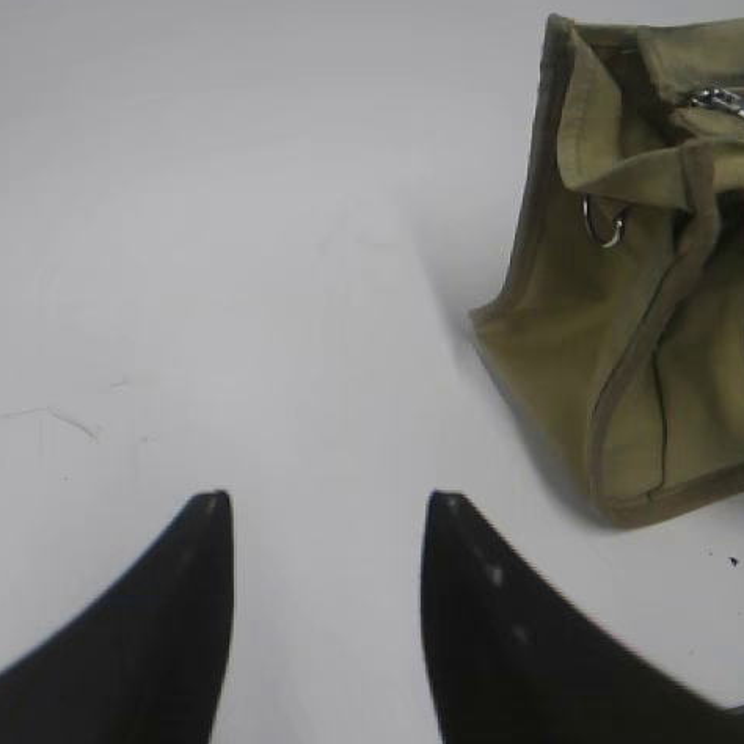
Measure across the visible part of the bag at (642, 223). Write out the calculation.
Physical size ~ 23.9 cm
Edge pixels: (642, 27), (642, 523)
Apparent size = 523 - 27 = 496 px
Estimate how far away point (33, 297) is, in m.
0.53
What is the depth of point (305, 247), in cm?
56.1
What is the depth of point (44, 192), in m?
0.61
